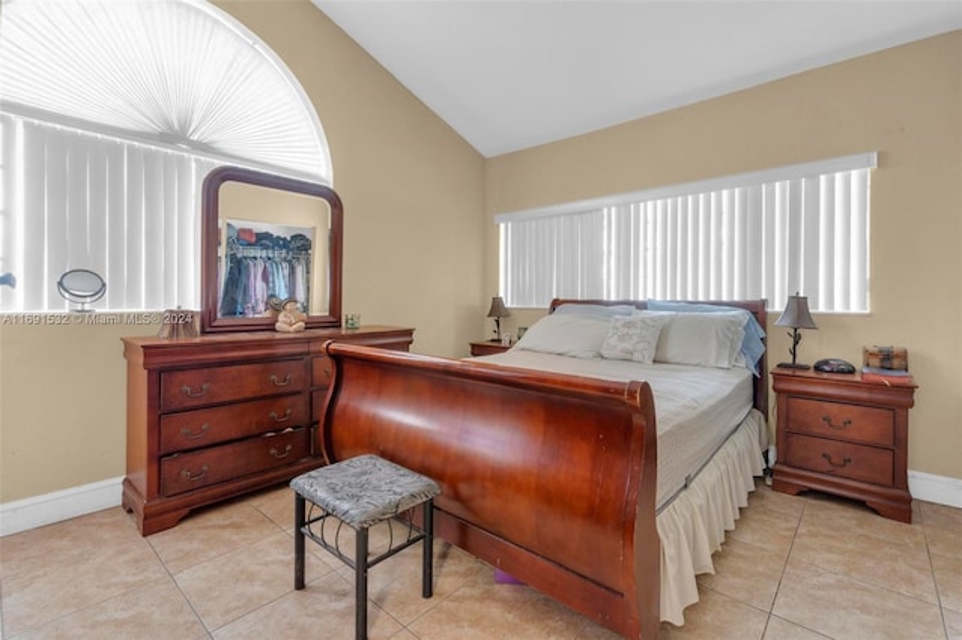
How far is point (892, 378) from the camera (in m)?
2.37
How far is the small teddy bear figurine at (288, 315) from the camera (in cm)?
279.6
